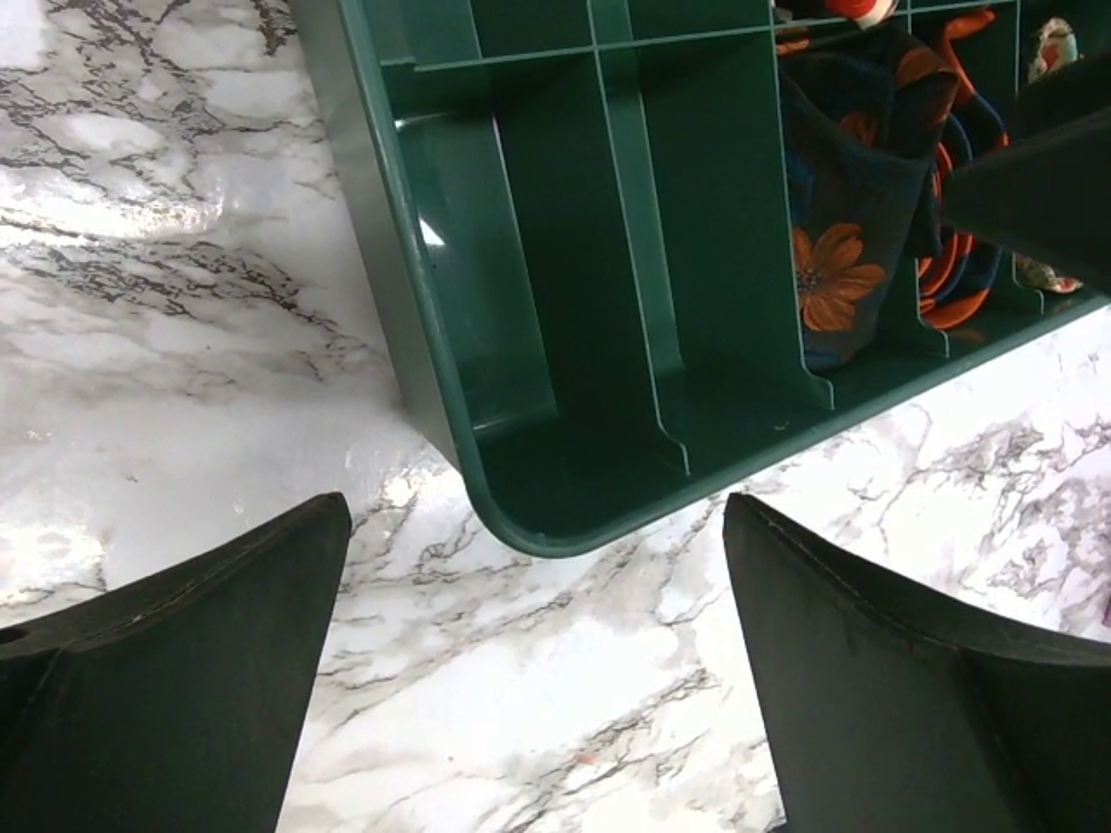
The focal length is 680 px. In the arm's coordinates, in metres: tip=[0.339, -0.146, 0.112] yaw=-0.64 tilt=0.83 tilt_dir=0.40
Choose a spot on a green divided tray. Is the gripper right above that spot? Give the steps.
Green divided tray: at (561, 165)
Where the gripper would land: (407, 436)
Offset right in the image: about 0.036 m
Offset up in the image: about 0.083 m
Image right, in the arm's axes = (cos(yaw), sin(yaw)) = (cos(-0.64), sin(-0.64)) = (0.802, -0.597)
Image up, in the arm's axes = (-sin(yaw), cos(yaw)) = (0.597, 0.802)
Move = offset right * image right + offset up * image up = 0.036 * (0.802, -0.597) + 0.083 * (0.597, 0.802) = (0.078, 0.045) m
Target = tip + move = (0.339, -0.146) + (0.078, 0.045) = (0.417, -0.101) m
Distance to move = sqrt(0.078^2 + 0.045^2) = 0.090 m
Lined up (within 0.02 m)? 0.090 >= 0.02, so no
